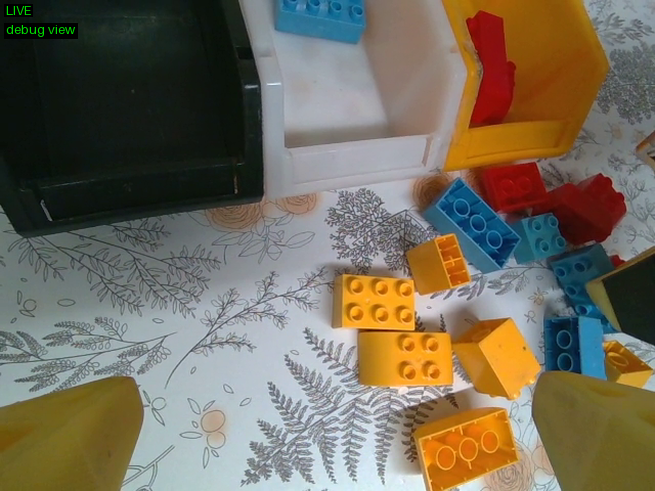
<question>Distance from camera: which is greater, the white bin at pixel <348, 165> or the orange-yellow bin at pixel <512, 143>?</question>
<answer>The orange-yellow bin.</answer>
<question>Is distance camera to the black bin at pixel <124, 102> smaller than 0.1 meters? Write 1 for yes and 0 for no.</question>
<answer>0</answer>
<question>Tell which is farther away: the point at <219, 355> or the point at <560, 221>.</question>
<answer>The point at <560, 221>.</answer>
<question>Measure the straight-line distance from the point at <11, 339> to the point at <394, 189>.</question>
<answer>0.242 meters.</answer>
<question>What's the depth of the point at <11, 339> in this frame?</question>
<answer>0.200 meters.</answer>
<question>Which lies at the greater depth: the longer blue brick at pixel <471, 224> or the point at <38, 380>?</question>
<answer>The longer blue brick at pixel <471, 224>.</answer>
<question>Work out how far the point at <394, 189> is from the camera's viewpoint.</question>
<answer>0.288 meters.</answer>
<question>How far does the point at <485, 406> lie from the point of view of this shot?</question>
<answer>0.268 meters.</answer>
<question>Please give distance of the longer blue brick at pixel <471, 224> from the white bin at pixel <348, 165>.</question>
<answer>0.098 meters.</answer>
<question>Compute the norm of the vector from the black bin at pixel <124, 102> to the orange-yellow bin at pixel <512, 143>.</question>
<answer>0.258 meters.</answer>
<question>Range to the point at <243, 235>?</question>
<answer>0.247 meters.</answer>
